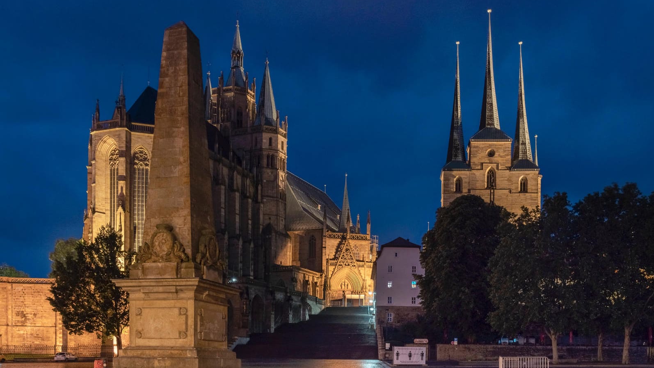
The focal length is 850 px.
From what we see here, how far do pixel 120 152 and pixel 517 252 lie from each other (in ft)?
148

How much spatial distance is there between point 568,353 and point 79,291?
1081 inches

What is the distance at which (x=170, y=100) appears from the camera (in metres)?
21.2

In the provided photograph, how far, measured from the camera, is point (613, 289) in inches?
1562

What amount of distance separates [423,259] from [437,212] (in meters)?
3.84

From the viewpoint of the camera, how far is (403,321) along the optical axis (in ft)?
237

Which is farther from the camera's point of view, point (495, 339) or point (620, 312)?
point (495, 339)

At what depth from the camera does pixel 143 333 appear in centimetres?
1958

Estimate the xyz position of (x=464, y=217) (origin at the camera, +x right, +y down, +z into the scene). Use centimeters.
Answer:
(857, 208, 5306)

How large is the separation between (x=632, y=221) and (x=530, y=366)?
614 inches

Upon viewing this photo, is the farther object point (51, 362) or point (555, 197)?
point (51, 362)

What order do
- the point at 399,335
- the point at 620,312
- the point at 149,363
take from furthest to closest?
the point at 399,335 → the point at 620,312 → the point at 149,363

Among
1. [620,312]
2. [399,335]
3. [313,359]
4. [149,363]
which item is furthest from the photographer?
[399,335]

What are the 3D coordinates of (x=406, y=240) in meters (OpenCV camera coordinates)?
(7.17, 5.09, 76.41)

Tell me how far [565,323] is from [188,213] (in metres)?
25.1

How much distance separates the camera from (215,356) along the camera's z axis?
802 inches

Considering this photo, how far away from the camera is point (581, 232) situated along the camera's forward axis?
137 ft

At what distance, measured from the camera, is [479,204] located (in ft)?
178

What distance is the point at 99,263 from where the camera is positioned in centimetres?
5022

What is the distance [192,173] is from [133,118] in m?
61.8

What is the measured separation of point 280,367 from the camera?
3536 cm

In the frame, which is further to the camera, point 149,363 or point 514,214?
point 514,214

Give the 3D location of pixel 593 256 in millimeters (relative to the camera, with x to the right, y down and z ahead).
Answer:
(12883, 3496, 40964)
